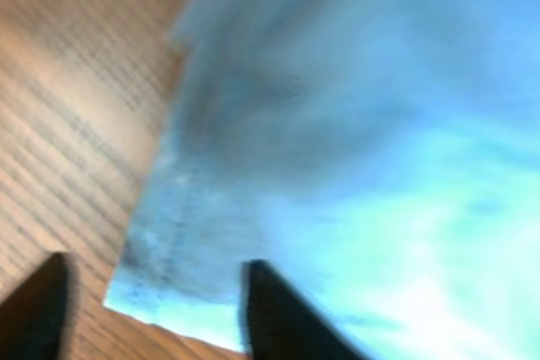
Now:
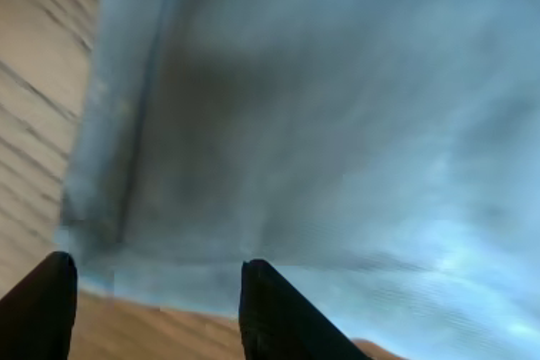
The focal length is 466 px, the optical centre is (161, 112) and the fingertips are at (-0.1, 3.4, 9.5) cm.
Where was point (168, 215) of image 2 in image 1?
[207, 265]
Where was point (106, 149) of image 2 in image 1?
[164, 208]
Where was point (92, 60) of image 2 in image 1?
[158, 142]
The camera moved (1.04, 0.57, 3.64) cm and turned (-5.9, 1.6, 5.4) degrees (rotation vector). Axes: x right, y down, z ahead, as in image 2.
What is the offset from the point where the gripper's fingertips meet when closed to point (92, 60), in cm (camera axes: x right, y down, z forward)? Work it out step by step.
In image 1: (158, 142)
Lens distortion: small
Without the rotation = (158, 142) rotated by (5.9, -1.6, -5.4) degrees = (146, 95)
Disparity in x = 146 − 92 = 54 px
Pixels from centre = 146 − 161 = -15 px
Depth = (focal length × move right − pixels from centre × move ahead) ÷ disparity = (466 × 1.04 − (-15) × 3.64) ÷ 54 = (484.64 − (-54.6)) ÷ 54 = 539.24 ÷ 54 = 10.0 cm
Right of the camera = (x − centre x) × depth ÷ focal length = (92 − 161) × 10.0 ÷ 466 = -1.5 cm
Down from the camera = (y − centre y) × depth ÷ focal length = (60 − 112) × 10.0 ÷ 466 = -1.1 cm
From the fingertips = (right, down, depth) − fingertips = (-1.5, -1.1, 10.0) − (-0.1, 3.4, 9.5) = (-1.4, -4.5, 0.5) cm
Between the fingers? no
